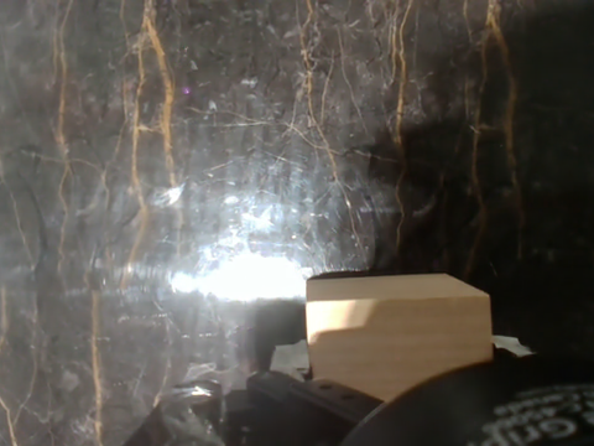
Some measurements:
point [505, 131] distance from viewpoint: 0.240 m.
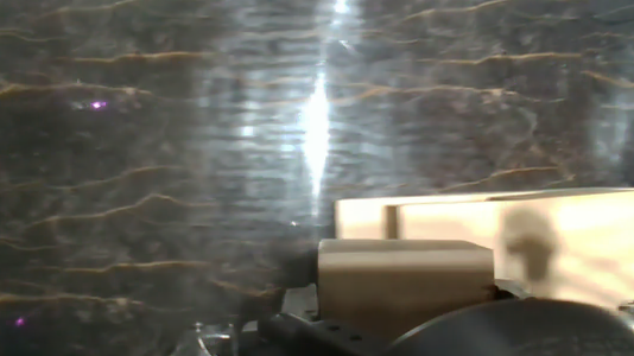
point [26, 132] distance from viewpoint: 0.374 m.
